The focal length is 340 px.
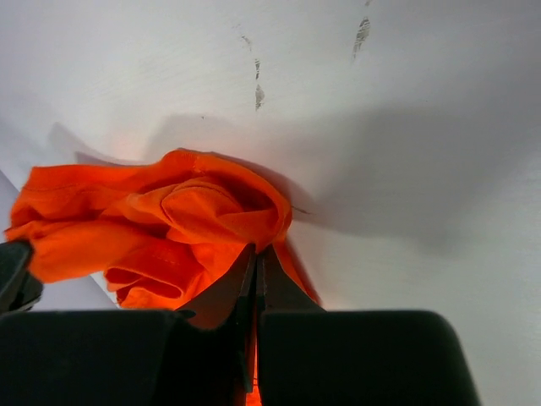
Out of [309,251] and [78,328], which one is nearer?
[78,328]

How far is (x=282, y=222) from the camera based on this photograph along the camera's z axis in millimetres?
143

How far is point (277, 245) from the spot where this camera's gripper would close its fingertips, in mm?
16

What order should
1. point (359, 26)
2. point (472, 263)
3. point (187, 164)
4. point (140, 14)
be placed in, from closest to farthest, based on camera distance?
point (359, 26) → point (472, 263) → point (140, 14) → point (187, 164)

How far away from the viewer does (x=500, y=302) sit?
114mm

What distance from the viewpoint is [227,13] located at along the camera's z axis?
11.2 cm

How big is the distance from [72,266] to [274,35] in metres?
0.256

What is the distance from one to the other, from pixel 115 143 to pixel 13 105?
179 millimetres

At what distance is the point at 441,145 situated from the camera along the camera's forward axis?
95 millimetres

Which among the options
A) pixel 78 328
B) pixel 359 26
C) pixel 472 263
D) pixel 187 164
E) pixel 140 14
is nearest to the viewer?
pixel 78 328

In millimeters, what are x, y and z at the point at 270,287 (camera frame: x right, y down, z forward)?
(-1, 23, 93)

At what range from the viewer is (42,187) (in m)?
0.259

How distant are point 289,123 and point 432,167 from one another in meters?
0.052

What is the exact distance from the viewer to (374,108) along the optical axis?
0.100m

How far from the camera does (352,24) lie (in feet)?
0.295

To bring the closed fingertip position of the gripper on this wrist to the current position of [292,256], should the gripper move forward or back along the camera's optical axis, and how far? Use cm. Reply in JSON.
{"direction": "forward", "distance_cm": 2.8}

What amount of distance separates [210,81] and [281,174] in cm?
4.8

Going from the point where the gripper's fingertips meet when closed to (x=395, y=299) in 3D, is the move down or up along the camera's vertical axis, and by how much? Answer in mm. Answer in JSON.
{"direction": "down", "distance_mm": 22}

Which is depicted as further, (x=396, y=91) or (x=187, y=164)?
(x=187, y=164)

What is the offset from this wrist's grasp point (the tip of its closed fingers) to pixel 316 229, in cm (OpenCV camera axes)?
(2.5, -0.8, 0.3)

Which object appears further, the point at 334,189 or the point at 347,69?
the point at 334,189

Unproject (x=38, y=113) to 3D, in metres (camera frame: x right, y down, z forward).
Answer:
(-0.207, -0.081, 0.293)

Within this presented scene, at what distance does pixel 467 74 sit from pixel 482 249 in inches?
2.22

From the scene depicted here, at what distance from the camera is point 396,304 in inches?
5.86

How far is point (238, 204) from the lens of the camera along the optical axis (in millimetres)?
158

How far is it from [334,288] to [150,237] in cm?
12.0

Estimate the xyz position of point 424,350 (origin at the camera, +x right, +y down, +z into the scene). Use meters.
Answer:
(0.014, 0.013, 0.031)
